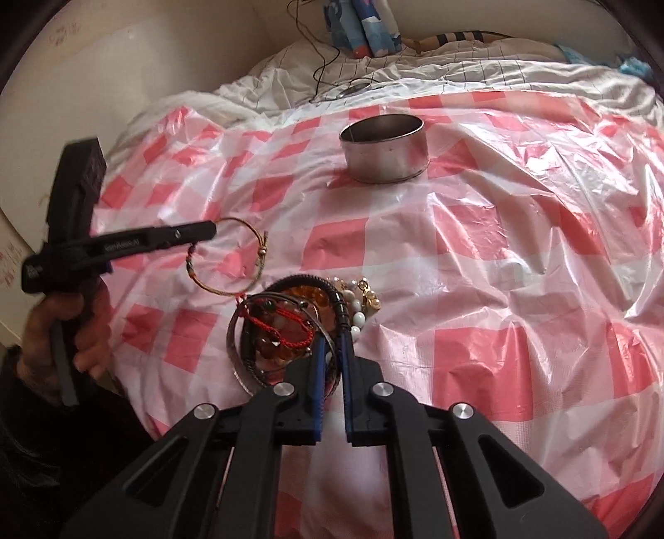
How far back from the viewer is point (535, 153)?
18.8 centimetres

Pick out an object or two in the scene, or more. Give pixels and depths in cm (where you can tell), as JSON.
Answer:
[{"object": "red-and-white checked plastic sheet", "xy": [498, 270], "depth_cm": 14.5}, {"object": "thick black cord bracelet", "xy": [338, 308]}]

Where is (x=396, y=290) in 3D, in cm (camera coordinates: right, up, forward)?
(4.1, -0.8, 16.2)

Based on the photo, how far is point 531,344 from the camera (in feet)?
0.333

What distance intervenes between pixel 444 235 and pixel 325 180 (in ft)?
0.570

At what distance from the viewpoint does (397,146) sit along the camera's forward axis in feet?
0.722

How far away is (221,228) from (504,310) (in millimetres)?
333

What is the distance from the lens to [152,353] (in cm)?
20.4

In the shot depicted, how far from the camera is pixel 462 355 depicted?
11.7 centimetres

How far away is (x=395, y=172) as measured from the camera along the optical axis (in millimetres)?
242

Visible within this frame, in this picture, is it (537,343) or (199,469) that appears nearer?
(199,469)

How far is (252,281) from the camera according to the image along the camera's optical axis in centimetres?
22.8

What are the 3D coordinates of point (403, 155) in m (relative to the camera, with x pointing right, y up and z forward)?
(0.070, 0.123, 0.228)

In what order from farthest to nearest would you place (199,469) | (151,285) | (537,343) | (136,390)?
(151,285) > (136,390) > (537,343) > (199,469)

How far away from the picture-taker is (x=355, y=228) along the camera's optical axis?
8.63 inches

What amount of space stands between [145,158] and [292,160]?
0.955 feet

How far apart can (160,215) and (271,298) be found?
282 mm

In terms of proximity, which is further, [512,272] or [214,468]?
[512,272]
